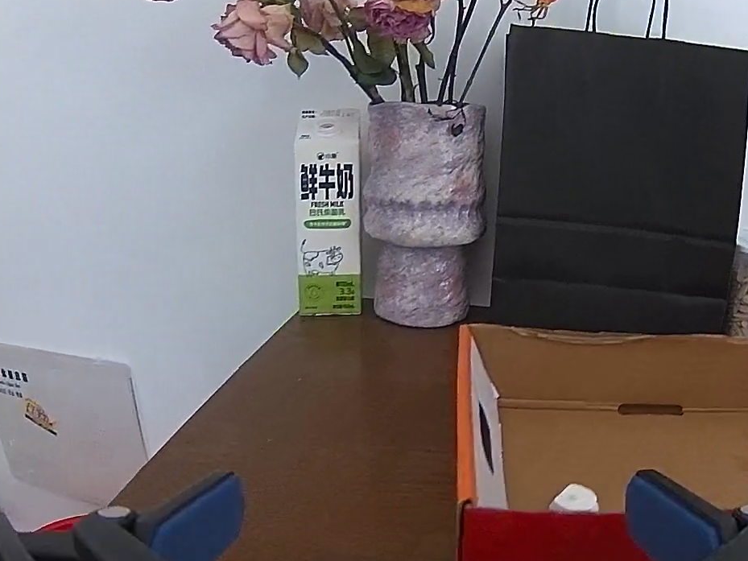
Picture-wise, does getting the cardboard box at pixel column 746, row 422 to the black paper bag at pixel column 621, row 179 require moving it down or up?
up
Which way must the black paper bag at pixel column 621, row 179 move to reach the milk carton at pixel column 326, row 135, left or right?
left
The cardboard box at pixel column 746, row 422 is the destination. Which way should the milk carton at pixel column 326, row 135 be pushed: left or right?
right
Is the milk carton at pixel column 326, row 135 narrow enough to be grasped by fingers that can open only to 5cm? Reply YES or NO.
NO
